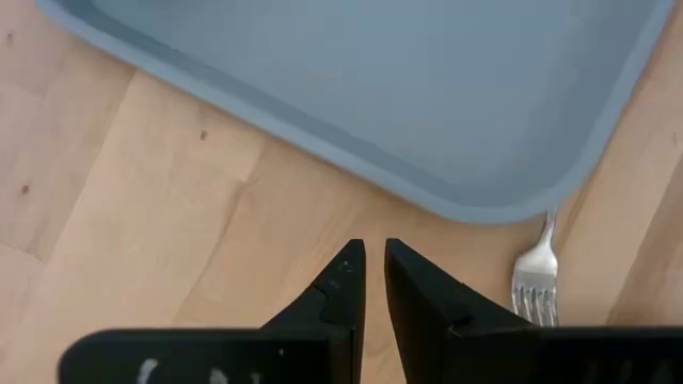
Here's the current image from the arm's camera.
### The surface at (438, 206) is less than 30 cm from camera, true?
Yes

### Does the surface at (124, 308) sit beyond the 30 cm mark from the camera?
No

### How far away from the viewer does the surface at (244, 113) sit?
~19.9 cm

### The surface at (371, 345) — depth?
~20.5 cm

### Calculate the distance from the surface at (657, 243) to the surface at (444, 131).
~14.7 cm

